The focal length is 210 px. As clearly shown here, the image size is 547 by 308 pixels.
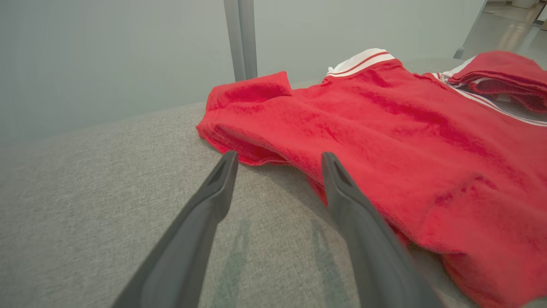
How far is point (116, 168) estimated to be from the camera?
179 millimetres

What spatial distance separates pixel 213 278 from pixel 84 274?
7.8cm

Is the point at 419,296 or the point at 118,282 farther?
the point at 118,282

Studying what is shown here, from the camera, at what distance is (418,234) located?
9.5cm

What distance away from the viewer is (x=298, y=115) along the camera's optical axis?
18.9 centimetres

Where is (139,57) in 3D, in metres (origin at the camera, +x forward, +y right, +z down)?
(0.456, -0.298, -0.201)

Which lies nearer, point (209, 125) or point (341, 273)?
point (341, 273)

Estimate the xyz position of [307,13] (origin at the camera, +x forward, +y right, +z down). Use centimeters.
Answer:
(55.6, 9.2, -36.5)

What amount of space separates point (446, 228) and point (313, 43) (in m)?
0.629

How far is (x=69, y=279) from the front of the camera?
113mm

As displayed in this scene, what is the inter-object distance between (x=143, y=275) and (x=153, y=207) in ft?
0.362

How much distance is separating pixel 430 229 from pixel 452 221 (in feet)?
0.052

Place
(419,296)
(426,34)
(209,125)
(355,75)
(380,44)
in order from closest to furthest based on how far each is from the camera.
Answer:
(419,296), (209,125), (355,75), (380,44), (426,34)

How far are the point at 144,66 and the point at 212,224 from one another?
0.527 meters

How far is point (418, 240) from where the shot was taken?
9.5cm

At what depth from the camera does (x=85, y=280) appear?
0.113m

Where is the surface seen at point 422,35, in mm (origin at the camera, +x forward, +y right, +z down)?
(769, 572, -428)

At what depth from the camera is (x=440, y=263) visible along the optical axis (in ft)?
0.388

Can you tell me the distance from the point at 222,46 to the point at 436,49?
897mm

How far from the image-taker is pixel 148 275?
5.2 cm

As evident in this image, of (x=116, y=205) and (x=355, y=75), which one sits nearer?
(x=116, y=205)

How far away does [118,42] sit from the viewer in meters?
0.423

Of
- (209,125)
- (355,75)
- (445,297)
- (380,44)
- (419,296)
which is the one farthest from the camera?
(380,44)
